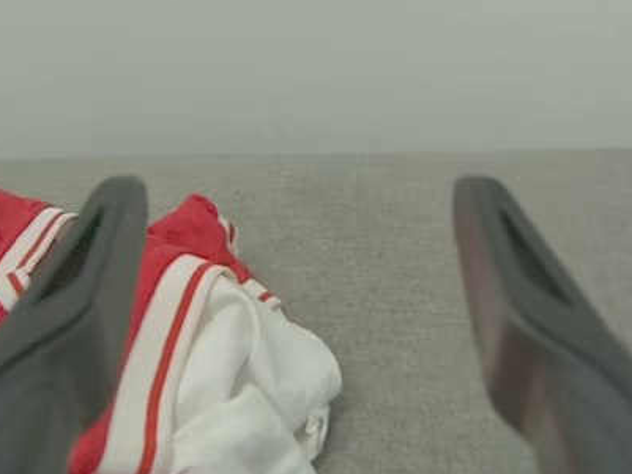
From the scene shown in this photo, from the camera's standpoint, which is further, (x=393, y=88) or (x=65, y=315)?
(x=393, y=88)

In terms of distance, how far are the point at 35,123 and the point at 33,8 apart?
0.371 ft

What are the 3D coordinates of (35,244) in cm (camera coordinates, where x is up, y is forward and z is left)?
(-0.4, 38.3, 14.1)

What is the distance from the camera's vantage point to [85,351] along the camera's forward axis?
85mm

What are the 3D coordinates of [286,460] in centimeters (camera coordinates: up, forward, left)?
(-6.9, 24.8, 1.0)

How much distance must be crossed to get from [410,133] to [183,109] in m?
0.209

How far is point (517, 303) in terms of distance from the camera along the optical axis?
84mm

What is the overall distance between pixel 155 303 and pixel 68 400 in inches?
7.23

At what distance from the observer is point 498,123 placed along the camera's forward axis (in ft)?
2.233

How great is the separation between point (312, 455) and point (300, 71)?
0.459m

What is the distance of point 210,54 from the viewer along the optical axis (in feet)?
2.189

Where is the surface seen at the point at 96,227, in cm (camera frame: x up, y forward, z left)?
(0.1, 9.8, 2.8)

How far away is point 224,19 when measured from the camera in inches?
25.55

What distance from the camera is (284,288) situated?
35.3 centimetres

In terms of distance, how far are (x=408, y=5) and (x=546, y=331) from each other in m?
0.590

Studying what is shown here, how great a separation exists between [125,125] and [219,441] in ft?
1.728

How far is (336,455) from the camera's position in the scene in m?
0.272

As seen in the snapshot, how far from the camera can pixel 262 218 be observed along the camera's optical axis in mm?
415

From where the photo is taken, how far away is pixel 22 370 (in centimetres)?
7.8
